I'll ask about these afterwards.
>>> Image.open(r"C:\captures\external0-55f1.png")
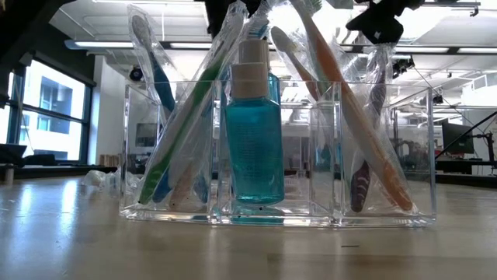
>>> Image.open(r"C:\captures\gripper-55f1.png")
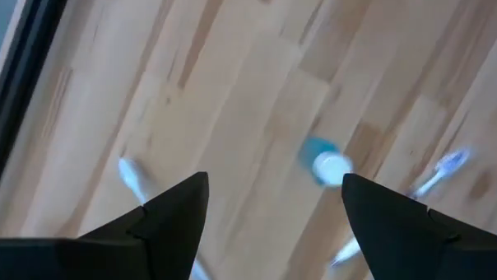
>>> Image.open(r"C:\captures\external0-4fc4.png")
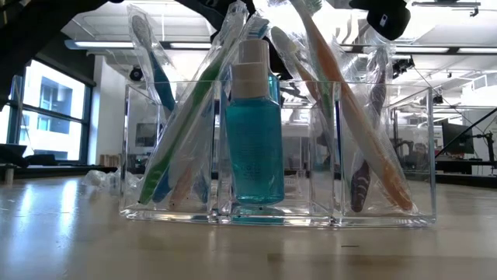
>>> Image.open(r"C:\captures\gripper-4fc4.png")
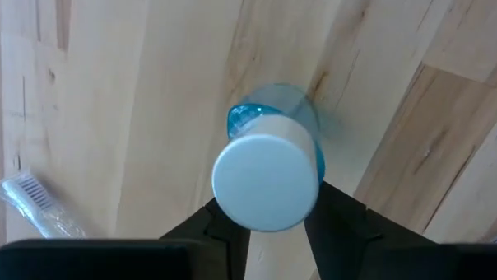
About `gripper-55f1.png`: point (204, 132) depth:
28 cm
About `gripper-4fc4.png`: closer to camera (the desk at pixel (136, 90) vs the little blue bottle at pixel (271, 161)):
the little blue bottle
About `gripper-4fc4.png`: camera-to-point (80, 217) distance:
19 cm
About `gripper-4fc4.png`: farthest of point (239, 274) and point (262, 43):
point (262, 43)
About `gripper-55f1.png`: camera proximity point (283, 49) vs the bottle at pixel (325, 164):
the bottle at pixel (325, 164)
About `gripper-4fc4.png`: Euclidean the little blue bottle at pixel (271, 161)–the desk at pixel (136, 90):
12 cm
